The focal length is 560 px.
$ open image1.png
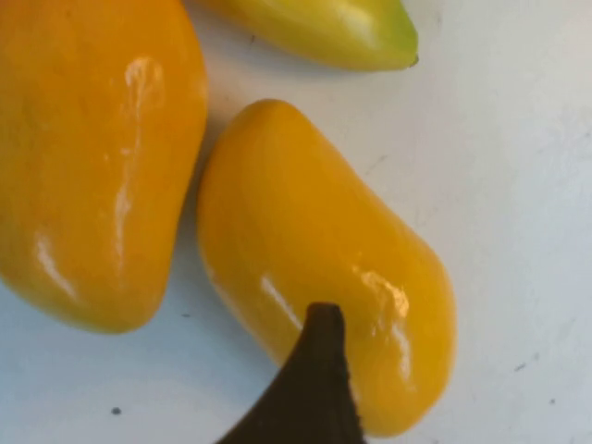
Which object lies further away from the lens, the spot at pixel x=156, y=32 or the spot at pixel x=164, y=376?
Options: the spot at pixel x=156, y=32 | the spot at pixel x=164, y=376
the spot at pixel x=164, y=376
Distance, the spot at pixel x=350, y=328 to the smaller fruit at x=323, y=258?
2.1 cm
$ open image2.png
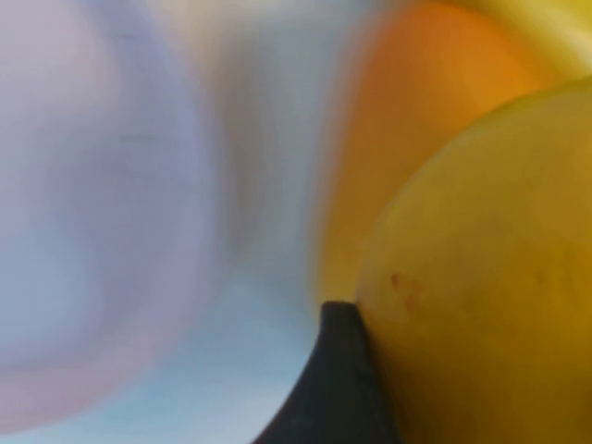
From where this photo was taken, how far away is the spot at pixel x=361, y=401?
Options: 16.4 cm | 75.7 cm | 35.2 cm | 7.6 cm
7.6 cm
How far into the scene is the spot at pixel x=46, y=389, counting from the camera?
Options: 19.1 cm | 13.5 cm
19.1 cm
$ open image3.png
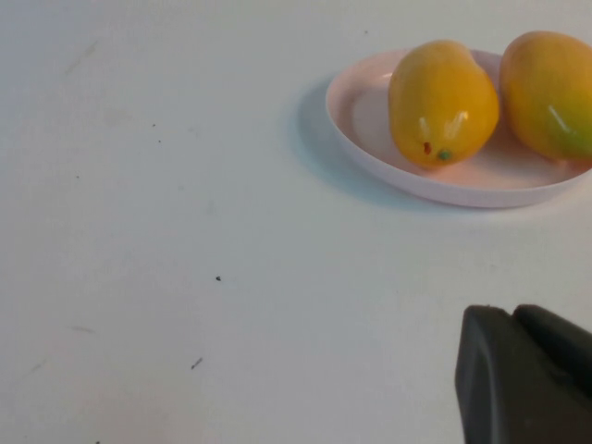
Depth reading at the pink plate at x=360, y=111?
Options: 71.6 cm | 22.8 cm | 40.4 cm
40.4 cm
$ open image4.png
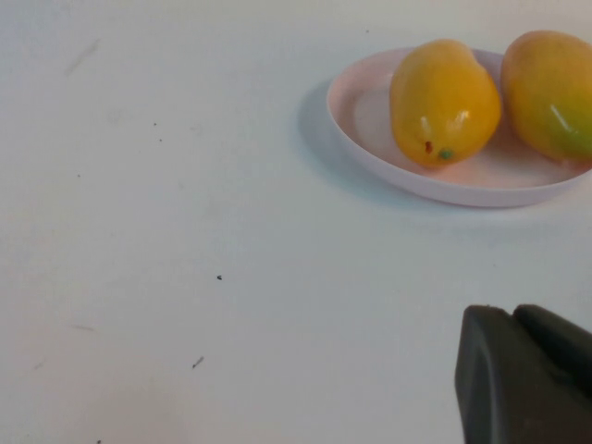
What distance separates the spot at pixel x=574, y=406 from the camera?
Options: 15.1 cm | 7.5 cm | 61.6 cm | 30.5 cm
7.5 cm
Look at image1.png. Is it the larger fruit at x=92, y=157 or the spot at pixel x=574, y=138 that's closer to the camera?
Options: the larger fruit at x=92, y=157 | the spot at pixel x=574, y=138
the larger fruit at x=92, y=157
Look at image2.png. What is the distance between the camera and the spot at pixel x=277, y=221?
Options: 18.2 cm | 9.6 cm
18.2 cm
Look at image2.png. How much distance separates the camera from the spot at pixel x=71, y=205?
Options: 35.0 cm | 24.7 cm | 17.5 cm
17.5 cm
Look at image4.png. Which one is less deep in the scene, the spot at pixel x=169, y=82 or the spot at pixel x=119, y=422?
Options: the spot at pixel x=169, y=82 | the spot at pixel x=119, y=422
the spot at pixel x=119, y=422
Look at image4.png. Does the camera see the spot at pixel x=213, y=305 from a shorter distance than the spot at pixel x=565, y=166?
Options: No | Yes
Yes
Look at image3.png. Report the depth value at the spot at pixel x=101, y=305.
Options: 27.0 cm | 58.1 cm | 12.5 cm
27.0 cm
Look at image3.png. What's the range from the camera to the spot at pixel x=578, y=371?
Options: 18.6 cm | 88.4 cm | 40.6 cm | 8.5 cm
8.5 cm
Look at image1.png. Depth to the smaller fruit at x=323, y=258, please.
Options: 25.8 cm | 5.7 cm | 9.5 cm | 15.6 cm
15.6 cm
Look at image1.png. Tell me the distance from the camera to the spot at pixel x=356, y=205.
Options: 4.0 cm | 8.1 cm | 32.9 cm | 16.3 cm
16.3 cm
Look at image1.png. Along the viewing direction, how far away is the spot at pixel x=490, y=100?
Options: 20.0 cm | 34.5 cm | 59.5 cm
20.0 cm
